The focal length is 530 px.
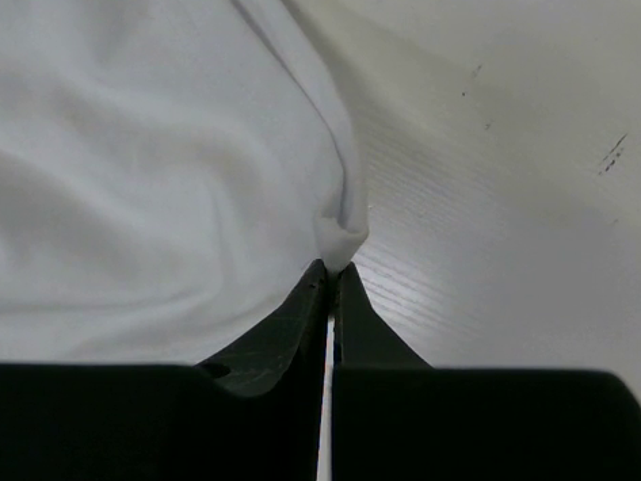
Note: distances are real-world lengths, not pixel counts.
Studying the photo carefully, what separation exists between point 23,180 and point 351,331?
0.168 metres

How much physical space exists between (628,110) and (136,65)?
0.192 meters

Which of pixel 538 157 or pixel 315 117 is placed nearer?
pixel 315 117

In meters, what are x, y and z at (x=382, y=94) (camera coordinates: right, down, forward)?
(0.024, -0.057, 0.204)

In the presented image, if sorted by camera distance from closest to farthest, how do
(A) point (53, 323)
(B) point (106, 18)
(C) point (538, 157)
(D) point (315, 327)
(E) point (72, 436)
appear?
(E) point (72, 436) → (D) point (315, 327) → (B) point (106, 18) → (C) point (538, 157) → (A) point (53, 323)

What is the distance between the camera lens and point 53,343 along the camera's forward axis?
239mm

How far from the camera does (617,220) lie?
228 mm

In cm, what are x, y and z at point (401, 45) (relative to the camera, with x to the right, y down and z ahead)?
(3.1, -7.4, 19.5)

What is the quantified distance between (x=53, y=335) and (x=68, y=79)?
111 millimetres

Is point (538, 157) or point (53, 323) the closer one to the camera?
point (538, 157)

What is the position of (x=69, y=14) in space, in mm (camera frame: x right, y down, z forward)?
(-86, -78, 182)

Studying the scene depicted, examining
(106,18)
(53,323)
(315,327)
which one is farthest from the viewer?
(53,323)

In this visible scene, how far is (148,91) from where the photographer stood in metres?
0.193

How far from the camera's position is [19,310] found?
0.767ft

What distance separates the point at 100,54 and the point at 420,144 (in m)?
0.124

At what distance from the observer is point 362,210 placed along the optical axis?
215 mm

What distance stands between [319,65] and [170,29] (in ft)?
0.176

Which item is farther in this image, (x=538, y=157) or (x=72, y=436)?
(x=538, y=157)

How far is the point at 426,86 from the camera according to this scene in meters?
0.202

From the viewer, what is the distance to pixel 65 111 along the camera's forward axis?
0.196 meters

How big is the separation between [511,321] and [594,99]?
10.8 centimetres

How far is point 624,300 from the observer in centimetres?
24.6

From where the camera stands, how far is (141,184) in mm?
208
